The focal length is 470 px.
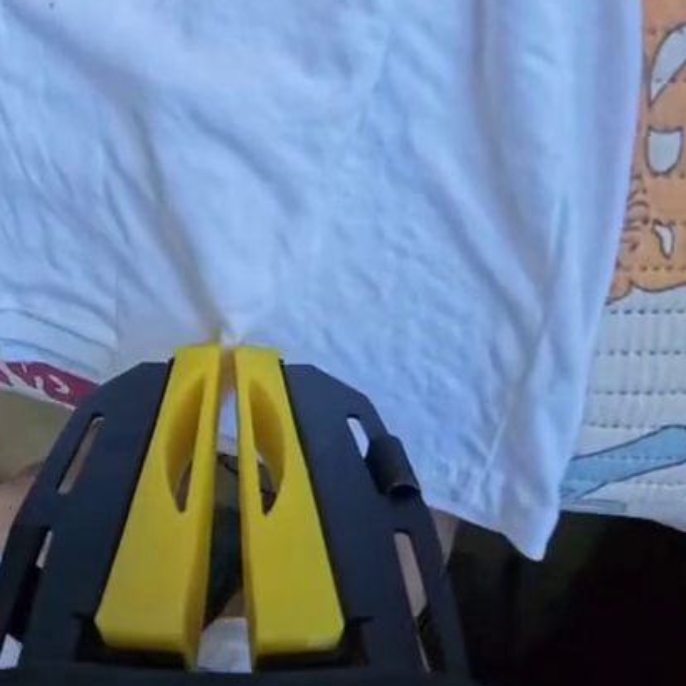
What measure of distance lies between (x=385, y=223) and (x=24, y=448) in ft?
5.66

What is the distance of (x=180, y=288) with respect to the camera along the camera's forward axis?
186 millimetres

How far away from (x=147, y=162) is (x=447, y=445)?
0.522ft

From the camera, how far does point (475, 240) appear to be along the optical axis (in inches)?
5.62

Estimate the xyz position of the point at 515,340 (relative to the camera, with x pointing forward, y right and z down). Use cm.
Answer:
(15.1, 5.7, -0.1)

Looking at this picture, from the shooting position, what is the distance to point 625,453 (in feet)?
0.51

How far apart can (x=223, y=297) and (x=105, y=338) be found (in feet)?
0.29

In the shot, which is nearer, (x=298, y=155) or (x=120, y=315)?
(x=298, y=155)

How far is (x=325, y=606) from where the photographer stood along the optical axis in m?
0.06

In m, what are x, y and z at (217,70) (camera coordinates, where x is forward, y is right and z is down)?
(0.138, -0.038, -0.091)

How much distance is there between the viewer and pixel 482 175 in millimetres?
133

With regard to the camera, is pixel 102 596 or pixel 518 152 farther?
pixel 518 152

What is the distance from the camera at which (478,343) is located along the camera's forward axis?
158 mm

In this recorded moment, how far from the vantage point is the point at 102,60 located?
0.15m

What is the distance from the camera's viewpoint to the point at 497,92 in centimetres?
11.9

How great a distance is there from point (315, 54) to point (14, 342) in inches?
9.62

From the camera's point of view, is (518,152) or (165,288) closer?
(518,152)

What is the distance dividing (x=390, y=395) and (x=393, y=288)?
4.3 centimetres

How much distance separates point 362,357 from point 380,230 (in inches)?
1.89

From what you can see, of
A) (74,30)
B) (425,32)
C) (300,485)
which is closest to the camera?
(300,485)

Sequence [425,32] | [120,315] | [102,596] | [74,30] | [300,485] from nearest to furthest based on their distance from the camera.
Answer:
[102,596] → [300,485] → [425,32] → [74,30] → [120,315]

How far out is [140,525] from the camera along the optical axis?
67 mm

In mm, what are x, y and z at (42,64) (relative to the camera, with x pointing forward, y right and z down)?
(155, -124, -126)
